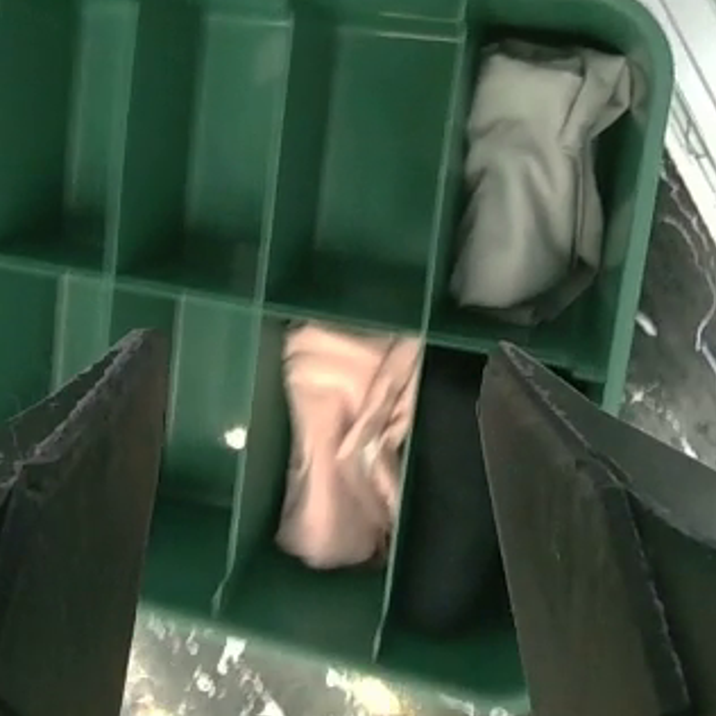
(1) What's the grasp width for the cloth at pixel (531, 234)? Tell me briefly.
Solution: Probably around 47 mm.
(2) What's the overall length of the cloth at pixel (531, 234)? Tell me briefly.
Solution: It comes to about 94 mm.
